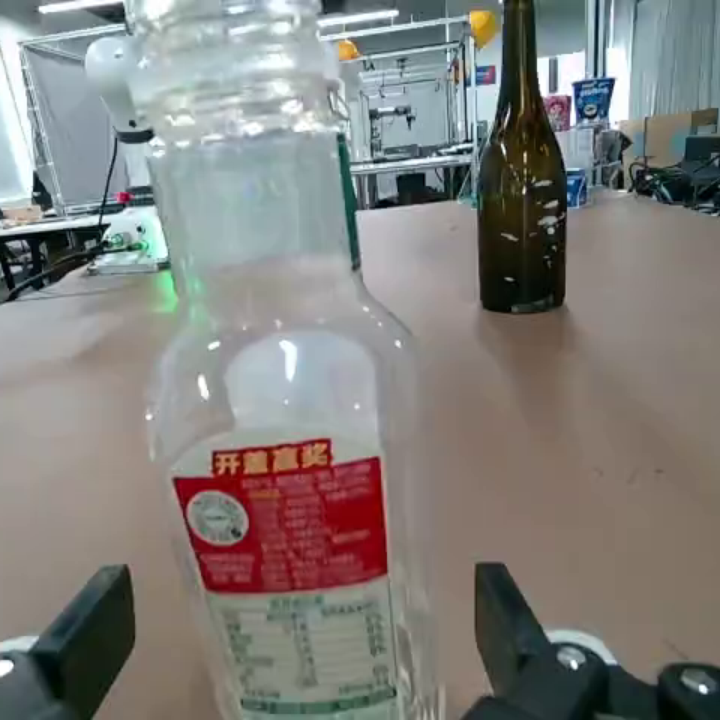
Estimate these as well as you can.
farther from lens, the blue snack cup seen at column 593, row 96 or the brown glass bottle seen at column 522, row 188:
blue snack cup
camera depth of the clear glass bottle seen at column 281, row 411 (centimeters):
11
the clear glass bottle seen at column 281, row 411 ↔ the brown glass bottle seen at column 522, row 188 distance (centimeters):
50
